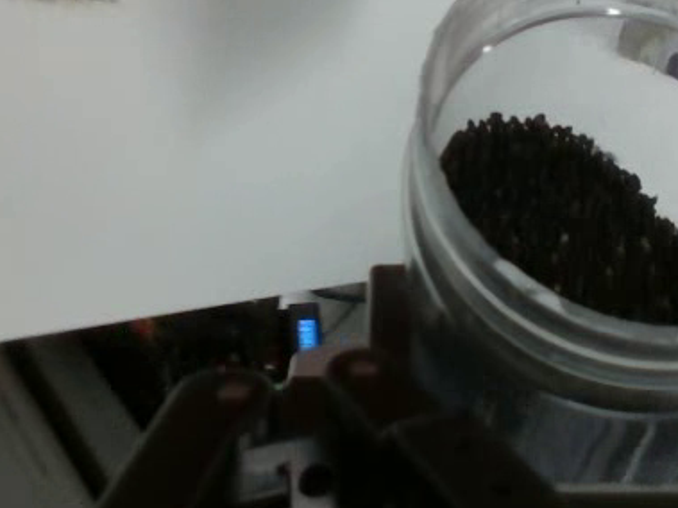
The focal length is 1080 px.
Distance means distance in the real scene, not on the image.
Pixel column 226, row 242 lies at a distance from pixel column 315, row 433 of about 25.5 cm.
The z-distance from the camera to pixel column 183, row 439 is 12.8 cm.
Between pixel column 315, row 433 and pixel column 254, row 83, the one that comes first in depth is pixel column 315, row 433.
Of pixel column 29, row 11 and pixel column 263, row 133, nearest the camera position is pixel column 29, row 11.
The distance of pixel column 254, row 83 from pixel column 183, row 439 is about 23.6 cm.
